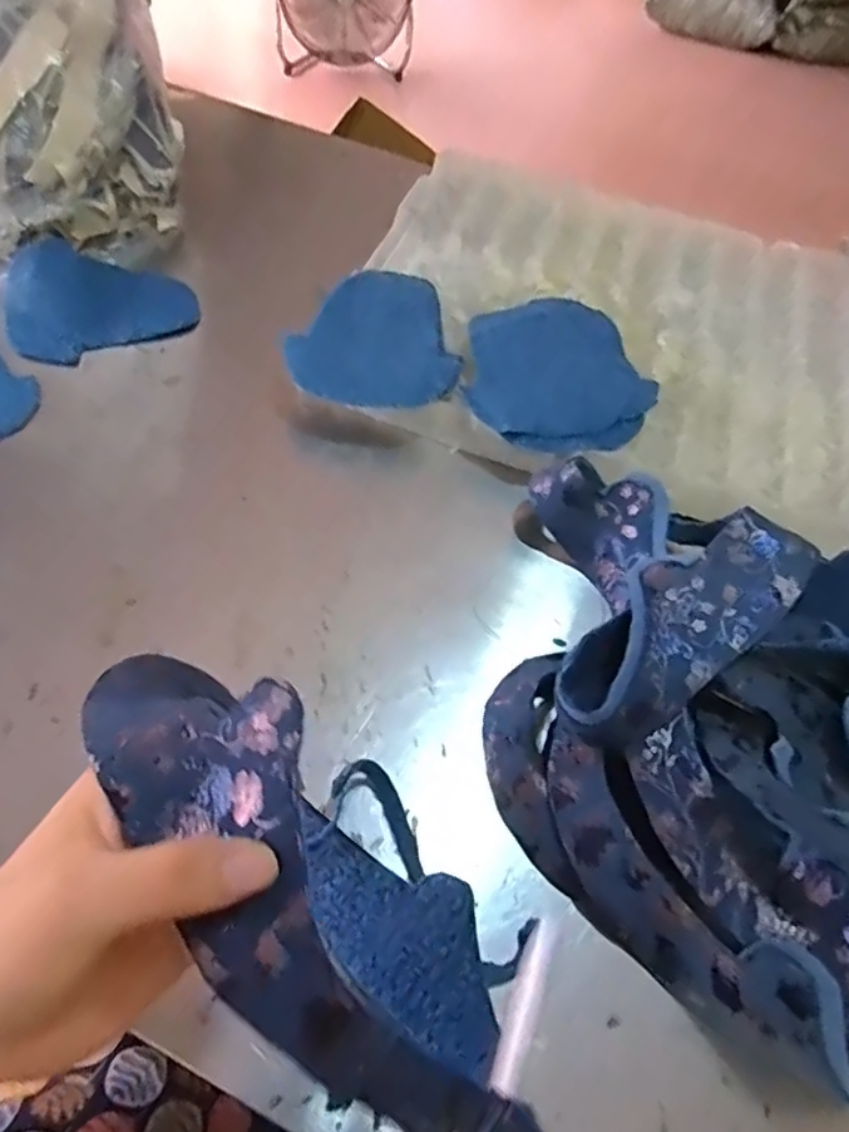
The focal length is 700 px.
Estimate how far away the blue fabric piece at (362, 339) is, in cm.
54.7
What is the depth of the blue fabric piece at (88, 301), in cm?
58.7
